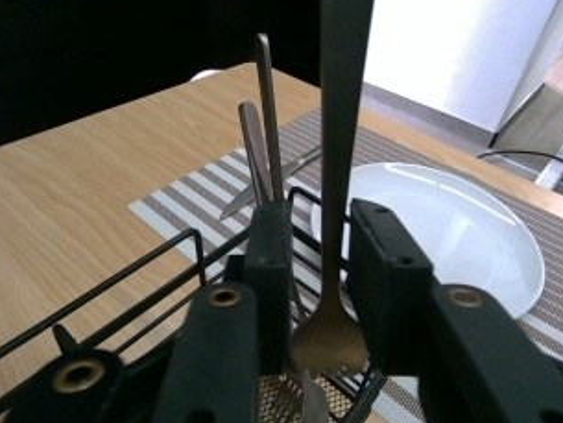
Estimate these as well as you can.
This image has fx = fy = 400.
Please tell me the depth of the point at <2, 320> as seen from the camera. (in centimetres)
Approx. 28.1 centimetres

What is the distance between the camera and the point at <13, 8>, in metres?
Approx. 0.973 metres

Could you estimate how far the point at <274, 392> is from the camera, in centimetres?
Approx. 25.1 centimetres

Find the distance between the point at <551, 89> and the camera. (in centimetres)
Approx. 215.9 centimetres

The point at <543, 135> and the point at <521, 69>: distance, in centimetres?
Approx. 46.0 centimetres

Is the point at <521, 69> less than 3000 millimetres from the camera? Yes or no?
Yes

